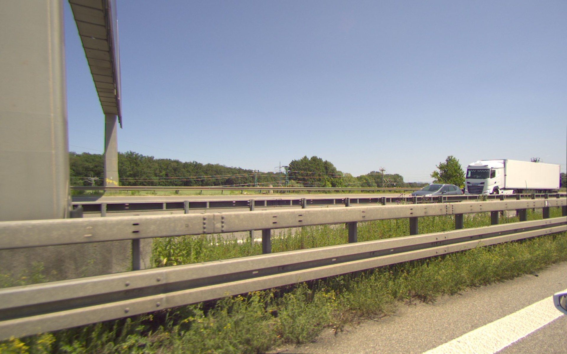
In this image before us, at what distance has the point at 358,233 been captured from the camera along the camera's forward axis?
18.9ft

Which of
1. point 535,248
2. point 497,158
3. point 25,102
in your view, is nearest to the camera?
point 25,102

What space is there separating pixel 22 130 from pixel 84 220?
5.54ft

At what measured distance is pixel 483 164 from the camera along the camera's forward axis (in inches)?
1214

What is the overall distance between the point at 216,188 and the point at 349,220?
979 inches

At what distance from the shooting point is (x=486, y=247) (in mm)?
4861

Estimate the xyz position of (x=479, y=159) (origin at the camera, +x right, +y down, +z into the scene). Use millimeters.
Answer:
(20258, -1955, 30392)

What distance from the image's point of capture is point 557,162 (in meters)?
37.6

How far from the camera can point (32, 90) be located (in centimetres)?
313

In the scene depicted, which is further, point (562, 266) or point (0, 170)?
point (562, 266)

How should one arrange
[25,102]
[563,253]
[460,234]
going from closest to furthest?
[25,102] → [460,234] → [563,253]

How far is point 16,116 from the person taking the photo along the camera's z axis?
10.2 ft

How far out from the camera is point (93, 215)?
242 centimetres

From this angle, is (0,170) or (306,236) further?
(306,236)

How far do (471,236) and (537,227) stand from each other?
2542mm

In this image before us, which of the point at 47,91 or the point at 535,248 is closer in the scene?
the point at 47,91

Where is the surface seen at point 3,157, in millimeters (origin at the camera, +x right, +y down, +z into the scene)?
(-2937, -211, 3021)

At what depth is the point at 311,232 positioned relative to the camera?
5.71 meters

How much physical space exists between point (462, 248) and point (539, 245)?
1.45 metres

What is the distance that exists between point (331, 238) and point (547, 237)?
15.7 ft

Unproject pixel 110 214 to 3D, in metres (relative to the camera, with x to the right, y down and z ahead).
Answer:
(-1.48, 0.29, 2.46)

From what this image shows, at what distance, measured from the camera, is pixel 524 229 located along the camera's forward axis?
589cm

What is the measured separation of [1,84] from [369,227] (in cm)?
567
